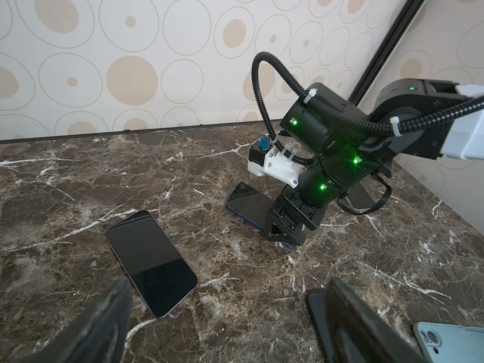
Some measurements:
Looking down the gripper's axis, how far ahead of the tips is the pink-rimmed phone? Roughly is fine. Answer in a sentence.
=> For the fingertips to be even with the pink-rimmed phone, the arm must advance 18 cm.
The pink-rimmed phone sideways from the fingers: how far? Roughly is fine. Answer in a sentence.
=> The lateral shift required before the jaws line up with the pink-rimmed phone is 11 cm left.
